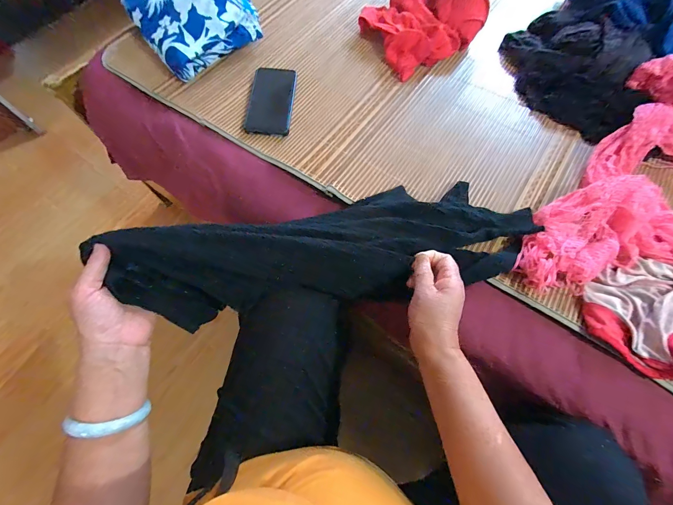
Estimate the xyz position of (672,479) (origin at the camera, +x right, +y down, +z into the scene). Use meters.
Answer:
(0.396, 0.267, 0.354)

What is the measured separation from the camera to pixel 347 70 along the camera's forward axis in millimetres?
597

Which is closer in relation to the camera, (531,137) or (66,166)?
(531,137)

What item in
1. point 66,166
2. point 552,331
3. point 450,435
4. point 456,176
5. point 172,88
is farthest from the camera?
point 66,166

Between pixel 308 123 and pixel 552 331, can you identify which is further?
pixel 308 123

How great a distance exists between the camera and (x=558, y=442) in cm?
38.0

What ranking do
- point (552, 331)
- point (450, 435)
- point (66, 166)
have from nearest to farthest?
1. point (450, 435)
2. point (552, 331)
3. point (66, 166)

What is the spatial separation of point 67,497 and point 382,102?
67.6cm

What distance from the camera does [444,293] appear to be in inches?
13.28

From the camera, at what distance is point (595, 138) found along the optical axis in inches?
20.43

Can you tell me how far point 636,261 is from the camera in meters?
0.417

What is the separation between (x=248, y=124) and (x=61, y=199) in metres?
0.905

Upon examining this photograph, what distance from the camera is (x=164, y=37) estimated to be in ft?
1.791

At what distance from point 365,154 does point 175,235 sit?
0.319 meters

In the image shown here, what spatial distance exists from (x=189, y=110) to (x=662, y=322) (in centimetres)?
76.6

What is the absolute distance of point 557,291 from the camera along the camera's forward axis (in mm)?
410

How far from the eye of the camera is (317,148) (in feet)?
1.679

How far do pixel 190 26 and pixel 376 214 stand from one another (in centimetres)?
48.8

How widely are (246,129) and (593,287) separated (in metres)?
0.579

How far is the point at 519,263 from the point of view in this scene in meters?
0.411

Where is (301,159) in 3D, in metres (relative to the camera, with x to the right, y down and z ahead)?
(-0.059, -0.155, 0.499)

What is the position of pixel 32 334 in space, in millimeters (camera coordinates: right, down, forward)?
(-855, 230, 847)

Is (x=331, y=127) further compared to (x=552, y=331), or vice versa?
(x=331, y=127)
